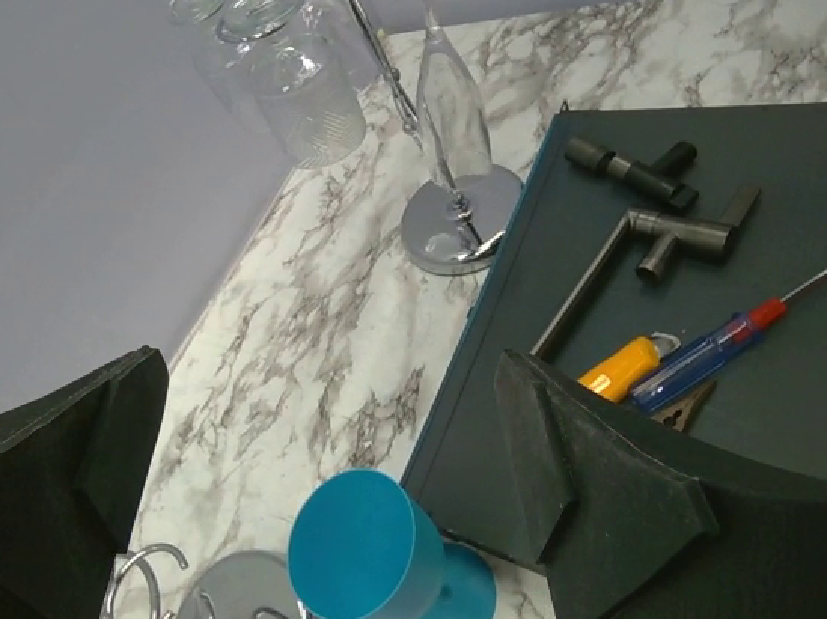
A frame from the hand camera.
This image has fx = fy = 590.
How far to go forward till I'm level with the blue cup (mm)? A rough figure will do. 35 mm
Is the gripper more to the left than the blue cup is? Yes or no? Yes
